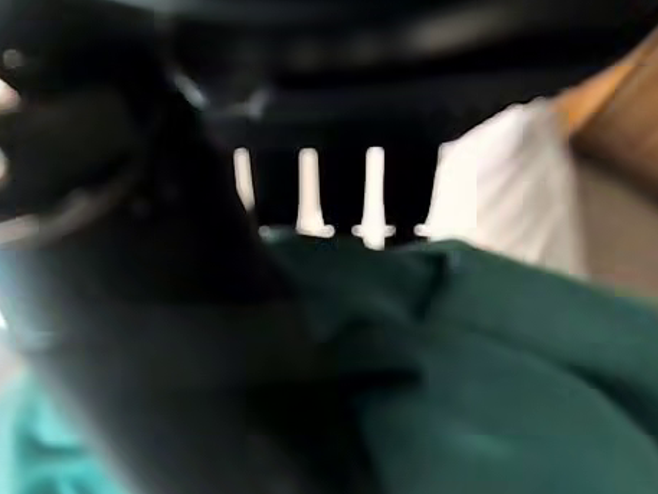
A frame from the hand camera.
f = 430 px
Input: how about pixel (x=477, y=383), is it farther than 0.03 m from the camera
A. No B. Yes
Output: B. Yes
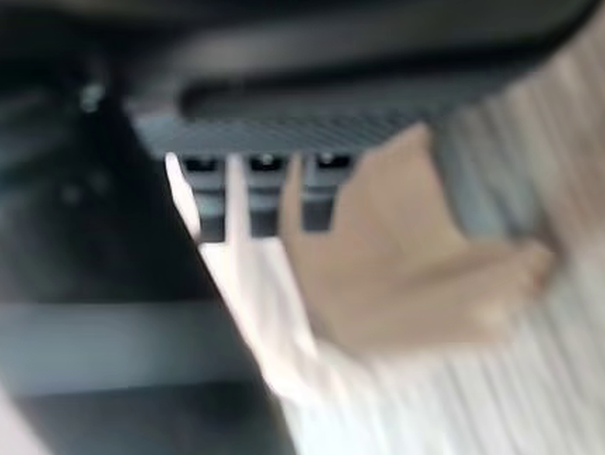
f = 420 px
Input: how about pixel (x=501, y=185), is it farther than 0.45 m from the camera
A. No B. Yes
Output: B. Yes
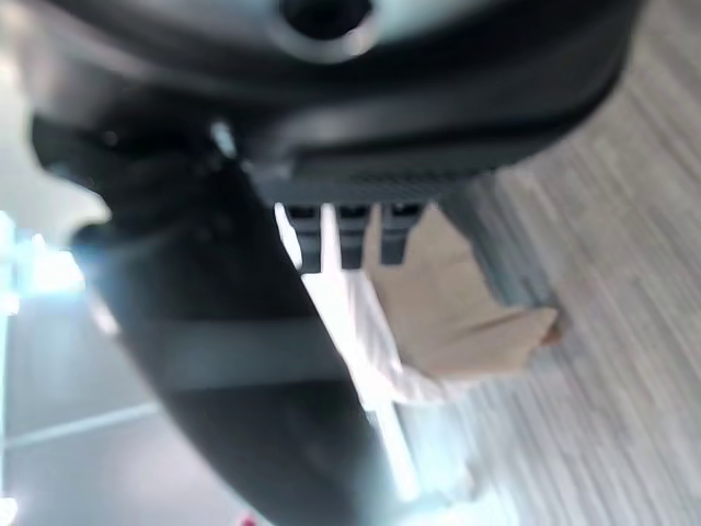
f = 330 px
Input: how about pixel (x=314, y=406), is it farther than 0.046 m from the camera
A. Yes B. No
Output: A. Yes
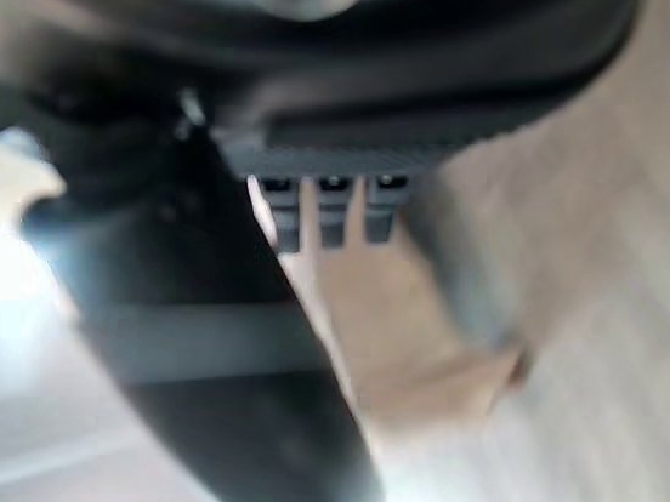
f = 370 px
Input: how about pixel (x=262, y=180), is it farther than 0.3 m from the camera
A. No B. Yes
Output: A. No
